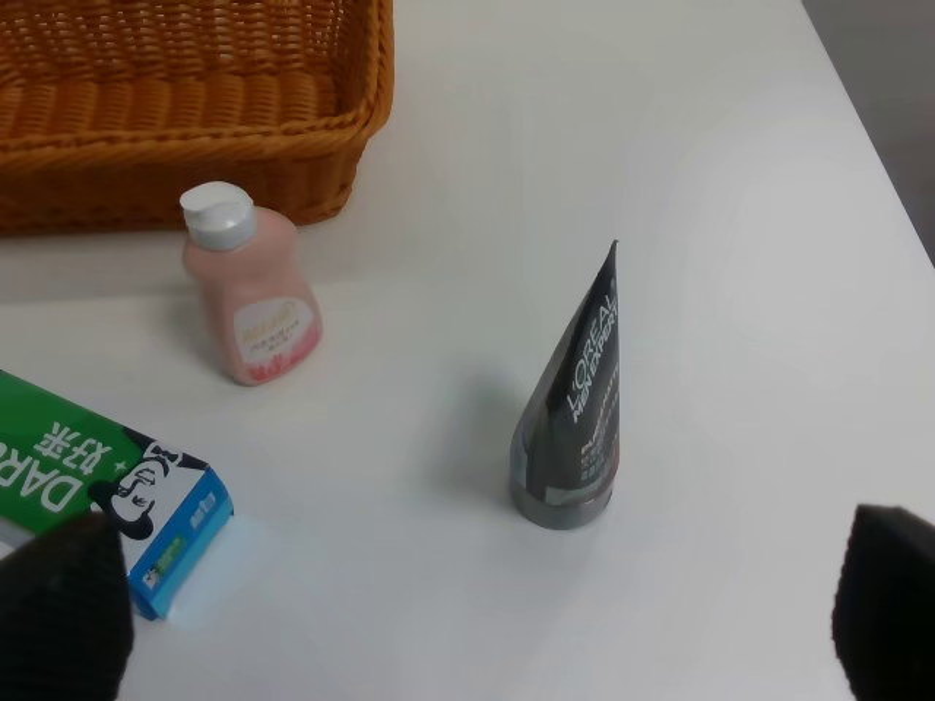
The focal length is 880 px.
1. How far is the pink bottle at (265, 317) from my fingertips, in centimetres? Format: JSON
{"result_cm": 31.4}
